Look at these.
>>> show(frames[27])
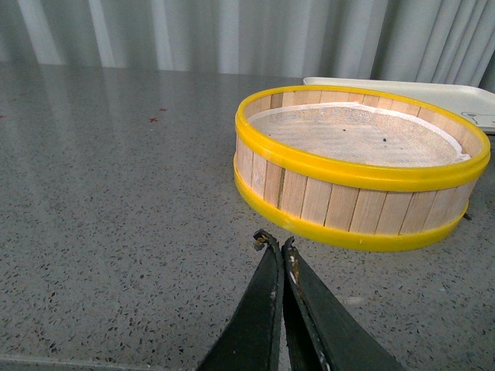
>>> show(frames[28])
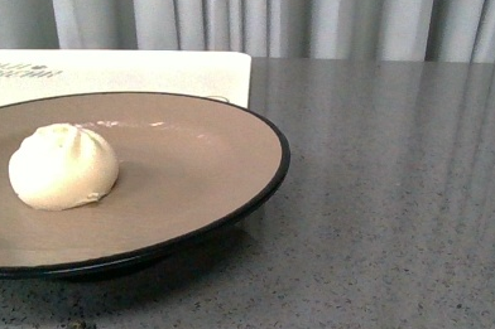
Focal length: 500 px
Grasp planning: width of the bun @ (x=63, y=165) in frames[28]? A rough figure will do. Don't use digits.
Fifty-six millimetres.
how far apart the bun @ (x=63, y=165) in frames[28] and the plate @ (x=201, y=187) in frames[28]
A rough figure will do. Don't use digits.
Seventy-six millimetres.
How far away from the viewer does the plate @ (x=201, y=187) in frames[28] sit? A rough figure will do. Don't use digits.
Two hundred ninety-three millimetres.
